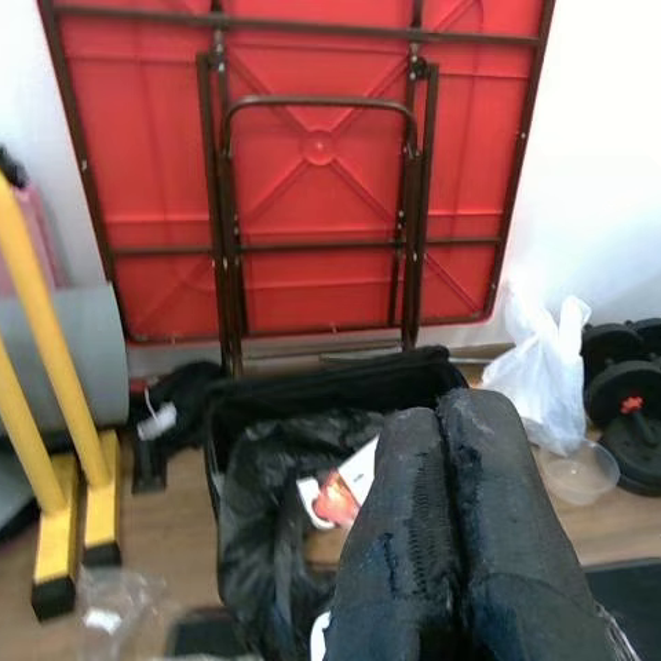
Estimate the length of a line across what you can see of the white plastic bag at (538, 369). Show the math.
True span ≈ 21.4 cm
Edge pixels: (494, 361), (583, 378)
Span in pixels = sqrt((583 - 494)^2 + (378 - 361)^2) = 91 px
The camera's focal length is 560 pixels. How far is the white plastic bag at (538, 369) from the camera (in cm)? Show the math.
Distance = focal length * true span / span in pixels = 560 * 21.4 / 91 = 131.7 cm
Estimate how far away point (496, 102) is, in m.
1.142
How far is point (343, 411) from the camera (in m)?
1.072
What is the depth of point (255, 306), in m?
1.238
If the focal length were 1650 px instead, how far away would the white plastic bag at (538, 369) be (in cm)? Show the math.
Distance = focal length * true span / span in pixels = 1650 * 21.4 / 91 = 388.0 cm
